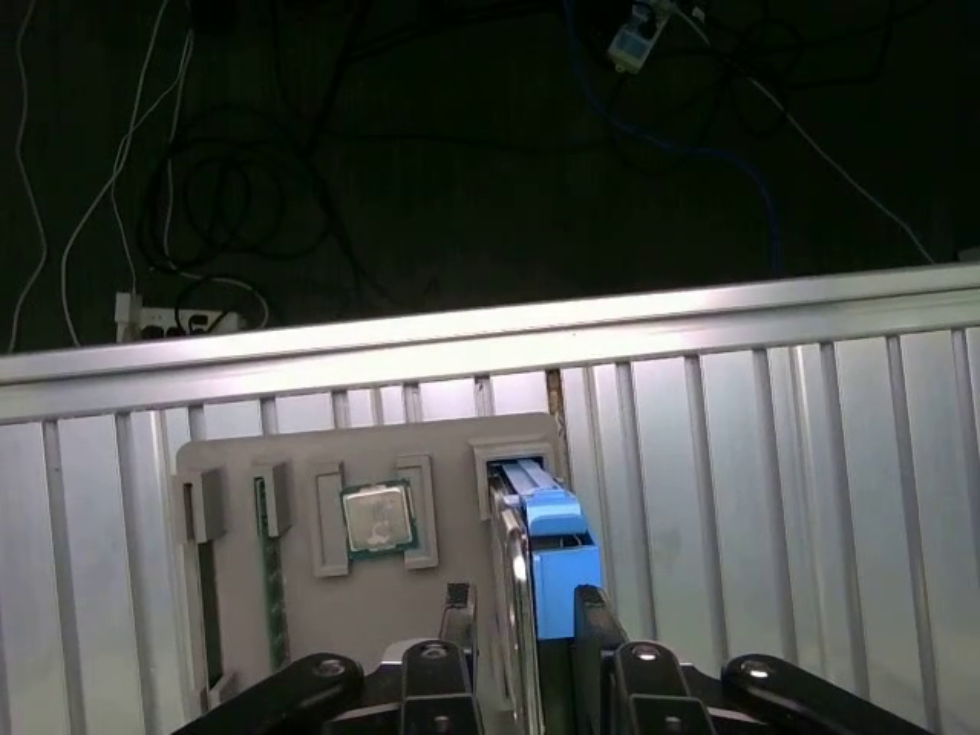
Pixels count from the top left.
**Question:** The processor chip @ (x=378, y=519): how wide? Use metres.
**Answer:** Around 0.036 metres across.

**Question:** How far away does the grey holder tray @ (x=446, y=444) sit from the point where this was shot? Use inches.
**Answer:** 12.9 inches.

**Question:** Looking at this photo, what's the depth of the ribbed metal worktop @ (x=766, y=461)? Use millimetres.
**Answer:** The camera is 343 millimetres from the ribbed metal worktop @ (x=766, y=461).

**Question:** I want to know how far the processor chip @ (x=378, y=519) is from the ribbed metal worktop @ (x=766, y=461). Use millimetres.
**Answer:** Around 218 millimetres, point to point.

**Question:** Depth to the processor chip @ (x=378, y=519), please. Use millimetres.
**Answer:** The camera is 314 millimetres from the processor chip @ (x=378, y=519).

